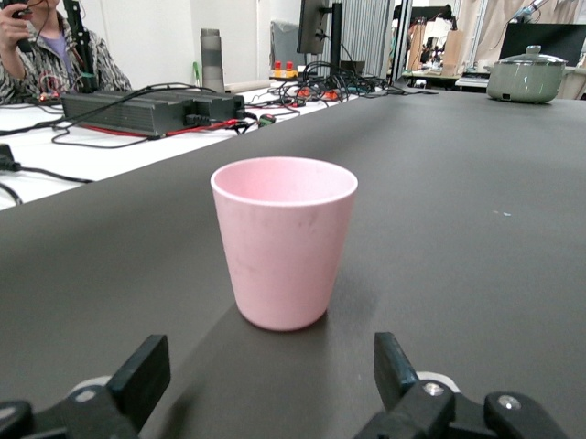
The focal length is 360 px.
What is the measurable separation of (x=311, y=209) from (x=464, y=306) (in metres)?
0.133

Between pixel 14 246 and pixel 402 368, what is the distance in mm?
301

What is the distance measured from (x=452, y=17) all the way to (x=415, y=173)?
123.21 inches

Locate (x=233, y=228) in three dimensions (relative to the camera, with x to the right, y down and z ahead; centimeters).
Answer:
(-3.0, 0.2, 17.0)

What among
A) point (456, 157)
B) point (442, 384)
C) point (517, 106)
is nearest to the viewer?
point (442, 384)

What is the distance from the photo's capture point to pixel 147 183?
412 mm

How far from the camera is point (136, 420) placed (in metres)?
0.121

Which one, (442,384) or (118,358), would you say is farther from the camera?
(118,358)

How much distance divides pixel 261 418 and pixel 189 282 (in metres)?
0.113

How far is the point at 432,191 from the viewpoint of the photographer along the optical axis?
41.2cm

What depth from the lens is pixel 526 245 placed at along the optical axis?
0.299m

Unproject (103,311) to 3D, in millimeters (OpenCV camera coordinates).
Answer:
(-114, 52, 208)

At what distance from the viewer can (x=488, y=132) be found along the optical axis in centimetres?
76.7

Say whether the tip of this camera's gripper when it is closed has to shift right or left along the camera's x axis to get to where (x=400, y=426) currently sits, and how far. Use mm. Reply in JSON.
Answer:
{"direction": "right", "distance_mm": 35}

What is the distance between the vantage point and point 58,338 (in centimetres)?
18.8

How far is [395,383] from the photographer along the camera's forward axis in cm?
12.0

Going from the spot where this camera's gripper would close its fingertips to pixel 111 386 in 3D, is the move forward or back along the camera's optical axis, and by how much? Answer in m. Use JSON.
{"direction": "back", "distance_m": 0.050}

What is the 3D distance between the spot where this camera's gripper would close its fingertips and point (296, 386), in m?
0.018

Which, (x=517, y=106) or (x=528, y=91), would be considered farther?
(x=528, y=91)

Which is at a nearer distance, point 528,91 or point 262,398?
point 262,398

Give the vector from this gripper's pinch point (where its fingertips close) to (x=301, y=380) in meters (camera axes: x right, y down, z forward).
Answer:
(0.013, 0.013, 0.005)

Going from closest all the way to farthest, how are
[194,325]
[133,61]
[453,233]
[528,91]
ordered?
[194,325] → [453,233] → [528,91] → [133,61]

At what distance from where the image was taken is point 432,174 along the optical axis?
18.74 inches

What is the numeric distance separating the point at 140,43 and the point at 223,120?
7.001 feet

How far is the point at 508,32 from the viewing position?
2675 millimetres

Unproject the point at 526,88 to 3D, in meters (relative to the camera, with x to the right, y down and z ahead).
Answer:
(0.846, -0.498, 1.294)

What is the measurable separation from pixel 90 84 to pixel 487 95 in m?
1.562
